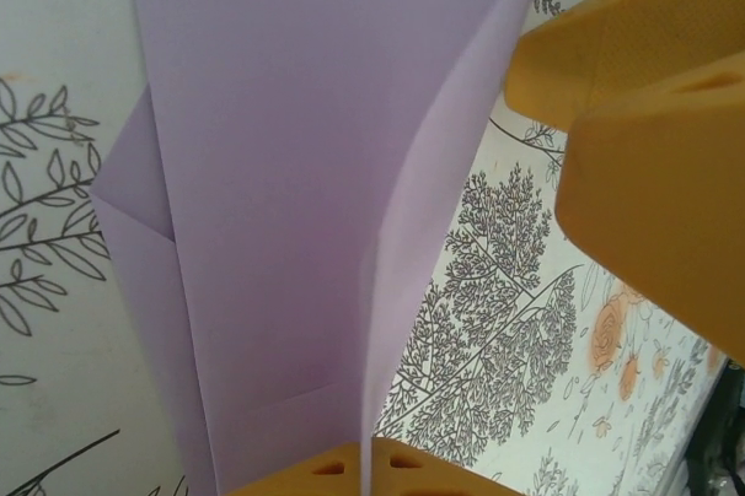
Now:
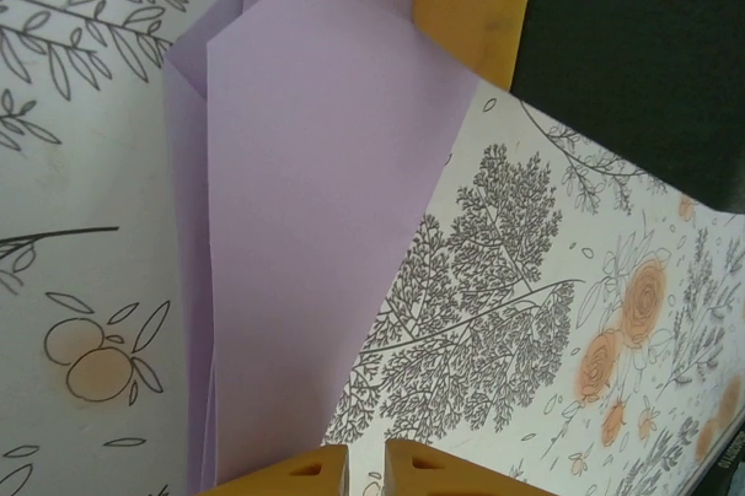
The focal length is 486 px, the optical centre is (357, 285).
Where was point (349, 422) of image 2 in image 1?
hidden
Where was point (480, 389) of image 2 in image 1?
[500, 407]
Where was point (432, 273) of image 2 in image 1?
[435, 327]
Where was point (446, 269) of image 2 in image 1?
[448, 316]
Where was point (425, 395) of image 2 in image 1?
[451, 437]
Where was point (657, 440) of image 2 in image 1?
[671, 372]
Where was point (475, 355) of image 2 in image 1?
[490, 380]
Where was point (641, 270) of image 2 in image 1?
hidden
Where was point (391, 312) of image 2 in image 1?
[403, 380]
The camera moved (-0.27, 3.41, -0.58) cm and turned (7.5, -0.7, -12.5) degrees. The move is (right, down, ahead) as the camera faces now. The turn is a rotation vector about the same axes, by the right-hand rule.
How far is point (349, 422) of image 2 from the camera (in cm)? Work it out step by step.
Same point in image 1: hidden, so can't triangulate
Depth: about 11.9 cm
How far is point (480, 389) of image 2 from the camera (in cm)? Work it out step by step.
Same point in image 1: (500, 407)
Lens distortion: small
Without the rotation = (500, 407) rotated by (-7.5, 0.7, 12.5) degrees = (475, 508)
Shift in y = 508 - 389 = 119 px
Pixels from centre = 508 - 285 = 223 px
Depth = (focal length * move down - pixels from centre * move ahead) / shift = (486 * 3.41 - 223 * (-0.58)) / 119 = (1657.26 - (-129.34)) / 119 = 1786.6 / 119 = 15.0 cm
